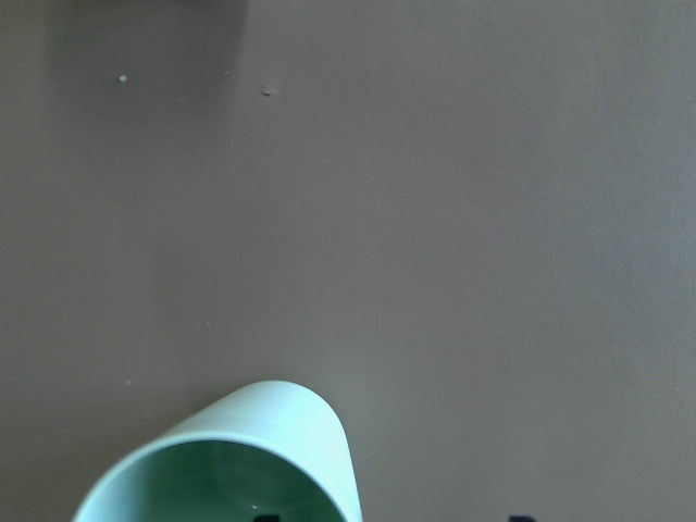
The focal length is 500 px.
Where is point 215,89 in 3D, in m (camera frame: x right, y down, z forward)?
(-0.053, -0.067, 0.198)

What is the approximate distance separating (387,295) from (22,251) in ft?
0.49

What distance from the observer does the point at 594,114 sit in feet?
0.63

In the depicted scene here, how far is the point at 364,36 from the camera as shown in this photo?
195 millimetres

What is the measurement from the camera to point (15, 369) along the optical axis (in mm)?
206

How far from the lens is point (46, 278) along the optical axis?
0.20 metres

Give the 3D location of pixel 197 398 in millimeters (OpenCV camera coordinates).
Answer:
(-62, 56, 204)

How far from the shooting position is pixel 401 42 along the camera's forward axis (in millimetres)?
194

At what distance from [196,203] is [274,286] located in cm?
4.5

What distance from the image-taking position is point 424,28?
0.19m

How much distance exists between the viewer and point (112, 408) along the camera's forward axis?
0.20 meters

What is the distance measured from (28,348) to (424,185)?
0.17 meters

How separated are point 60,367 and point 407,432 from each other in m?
0.14

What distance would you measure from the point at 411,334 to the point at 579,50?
127mm

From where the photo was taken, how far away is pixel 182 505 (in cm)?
18.5

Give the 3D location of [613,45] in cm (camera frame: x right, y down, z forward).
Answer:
(10.1, -8.2, 19.1)

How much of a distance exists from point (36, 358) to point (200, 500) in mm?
89

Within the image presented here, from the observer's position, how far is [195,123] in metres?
0.20
